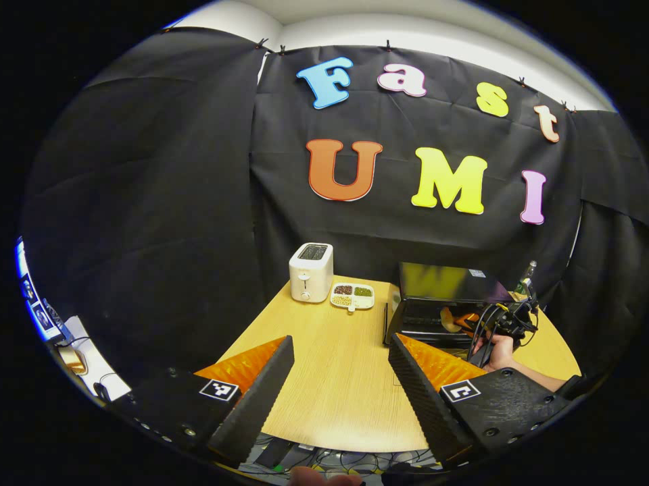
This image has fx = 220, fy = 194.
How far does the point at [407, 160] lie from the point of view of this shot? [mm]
756 mm
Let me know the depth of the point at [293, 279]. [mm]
658 mm
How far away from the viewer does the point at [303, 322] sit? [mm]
579 mm
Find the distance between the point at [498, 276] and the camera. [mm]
745 mm
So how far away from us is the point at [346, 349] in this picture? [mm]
478 mm
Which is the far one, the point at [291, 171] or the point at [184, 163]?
the point at [291, 171]
